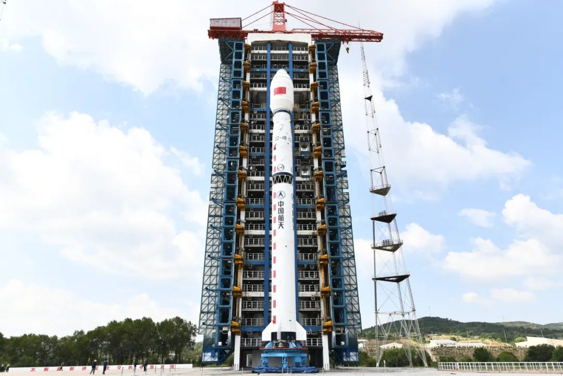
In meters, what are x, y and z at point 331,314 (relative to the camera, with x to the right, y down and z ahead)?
(6.35, 15.95, 47.91)

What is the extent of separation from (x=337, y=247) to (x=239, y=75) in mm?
31858

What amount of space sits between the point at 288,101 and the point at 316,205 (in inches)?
591

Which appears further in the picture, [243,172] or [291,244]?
[243,172]

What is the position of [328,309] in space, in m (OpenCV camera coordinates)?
(6.01, 15.69, 48.94)

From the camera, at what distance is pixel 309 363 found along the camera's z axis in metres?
46.0

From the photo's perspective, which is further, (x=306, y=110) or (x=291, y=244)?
(x=306, y=110)

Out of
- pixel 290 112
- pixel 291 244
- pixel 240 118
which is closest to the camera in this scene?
pixel 291 244

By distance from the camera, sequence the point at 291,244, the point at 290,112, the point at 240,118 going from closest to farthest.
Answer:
the point at 291,244, the point at 290,112, the point at 240,118

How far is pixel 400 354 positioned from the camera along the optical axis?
7719 centimetres

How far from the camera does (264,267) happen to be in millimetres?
52219

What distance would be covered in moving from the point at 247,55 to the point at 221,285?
38616 millimetres

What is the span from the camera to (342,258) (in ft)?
168

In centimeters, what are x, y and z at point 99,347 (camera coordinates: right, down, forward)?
(-3556, 3108, 7412)

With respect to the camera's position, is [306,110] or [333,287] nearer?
[333,287]

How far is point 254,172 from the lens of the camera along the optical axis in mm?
58125

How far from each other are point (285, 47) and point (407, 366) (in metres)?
61.0

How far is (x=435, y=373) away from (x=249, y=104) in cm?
4553

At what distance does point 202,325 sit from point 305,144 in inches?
1191

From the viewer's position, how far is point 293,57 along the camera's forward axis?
216 ft

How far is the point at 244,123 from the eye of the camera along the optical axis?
59.2m

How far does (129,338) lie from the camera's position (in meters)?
72.4

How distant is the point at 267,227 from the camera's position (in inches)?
2053
